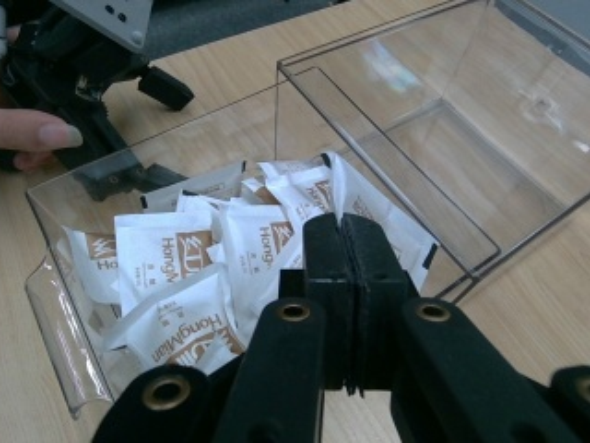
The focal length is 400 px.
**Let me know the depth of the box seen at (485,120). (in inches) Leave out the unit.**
13.9

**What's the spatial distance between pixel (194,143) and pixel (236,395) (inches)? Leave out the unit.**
7.5

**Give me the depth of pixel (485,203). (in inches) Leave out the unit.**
12.5

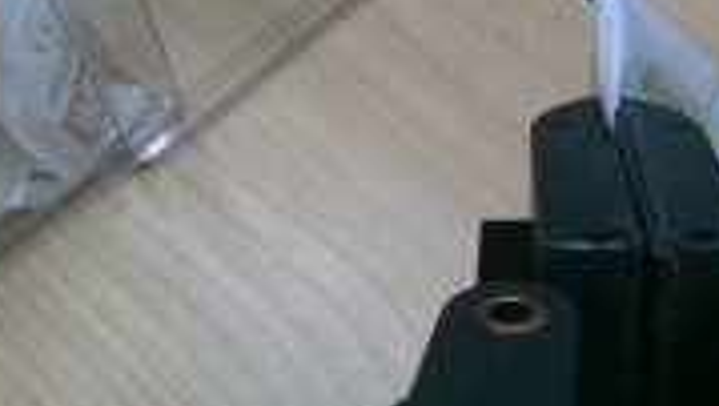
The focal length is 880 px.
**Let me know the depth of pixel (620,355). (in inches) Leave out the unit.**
3.1

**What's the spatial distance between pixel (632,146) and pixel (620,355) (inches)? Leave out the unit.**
1.2

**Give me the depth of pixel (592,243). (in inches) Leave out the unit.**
3.1

